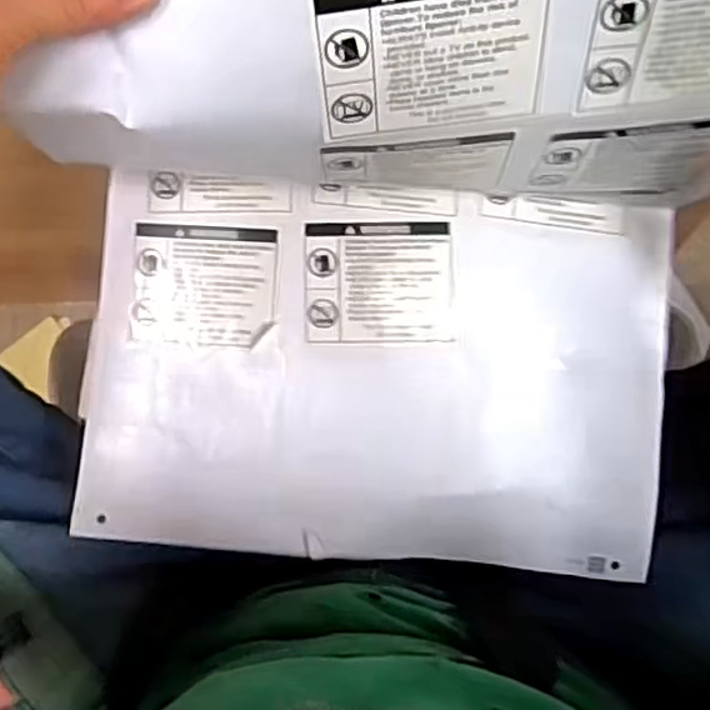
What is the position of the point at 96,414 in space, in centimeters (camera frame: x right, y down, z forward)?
(-14.5, 3.1, 43.2)

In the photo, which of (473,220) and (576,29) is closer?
(576,29)

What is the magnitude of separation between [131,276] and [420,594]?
0.23 m

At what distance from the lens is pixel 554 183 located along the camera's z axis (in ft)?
1.20

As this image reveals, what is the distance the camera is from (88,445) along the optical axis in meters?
0.43

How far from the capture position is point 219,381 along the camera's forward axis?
436 mm

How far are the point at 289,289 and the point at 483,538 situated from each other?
0.17 m

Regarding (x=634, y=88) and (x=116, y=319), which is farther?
(x=116, y=319)

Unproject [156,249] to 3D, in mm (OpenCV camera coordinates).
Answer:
(-112, -60, 424)

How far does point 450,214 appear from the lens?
43.0 centimetres

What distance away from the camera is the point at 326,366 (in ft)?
1.42

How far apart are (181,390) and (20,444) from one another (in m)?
0.10

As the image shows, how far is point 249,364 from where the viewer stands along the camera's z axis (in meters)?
0.43

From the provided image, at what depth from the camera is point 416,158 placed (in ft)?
1.07

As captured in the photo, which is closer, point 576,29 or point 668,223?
point 576,29

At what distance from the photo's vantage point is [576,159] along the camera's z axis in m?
0.34

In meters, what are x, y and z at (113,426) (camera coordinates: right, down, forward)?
(-0.135, 0.038, 0.433)

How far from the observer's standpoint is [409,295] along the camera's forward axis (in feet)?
1.42

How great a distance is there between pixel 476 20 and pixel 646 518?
30.1 cm

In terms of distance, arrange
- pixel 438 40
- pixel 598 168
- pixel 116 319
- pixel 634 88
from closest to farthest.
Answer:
pixel 438 40 → pixel 634 88 → pixel 598 168 → pixel 116 319

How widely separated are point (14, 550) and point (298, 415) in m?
0.16

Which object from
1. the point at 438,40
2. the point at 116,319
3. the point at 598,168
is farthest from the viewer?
the point at 116,319

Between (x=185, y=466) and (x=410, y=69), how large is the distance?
260 millimetres
